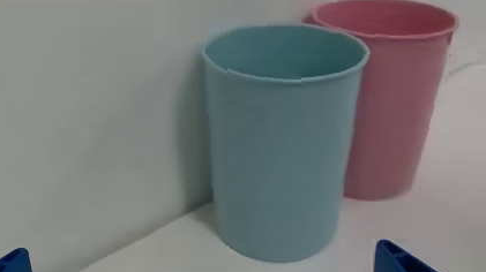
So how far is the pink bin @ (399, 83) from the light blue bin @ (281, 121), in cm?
~17.8 cm
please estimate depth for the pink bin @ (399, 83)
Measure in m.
~0.498 m
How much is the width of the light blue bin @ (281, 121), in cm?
~14.1 cm
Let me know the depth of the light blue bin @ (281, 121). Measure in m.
~0.407 m
